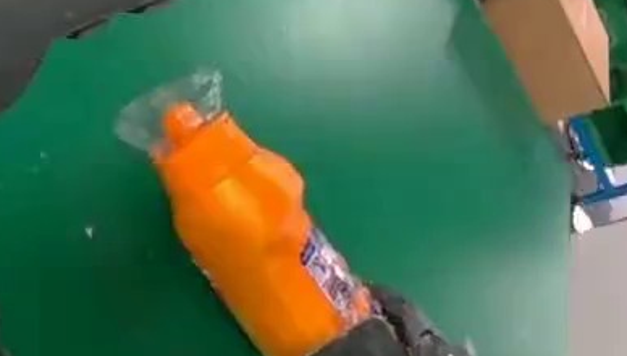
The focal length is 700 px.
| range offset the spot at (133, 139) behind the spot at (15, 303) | 5.5 cm |
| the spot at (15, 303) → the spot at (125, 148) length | 9.7 cm |
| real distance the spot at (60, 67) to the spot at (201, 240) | 11.2 cm |
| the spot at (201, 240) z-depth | 36.6 cm |
